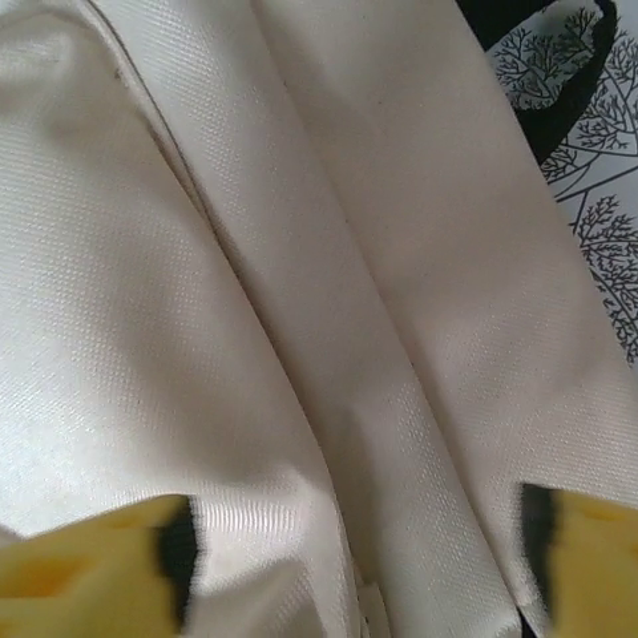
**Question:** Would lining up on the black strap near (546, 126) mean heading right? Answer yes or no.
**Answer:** yes

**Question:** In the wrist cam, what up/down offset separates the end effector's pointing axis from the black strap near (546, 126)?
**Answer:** Just 6.0 cm up.

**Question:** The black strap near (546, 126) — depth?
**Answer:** It's roughly 13.9 cm from the lens.

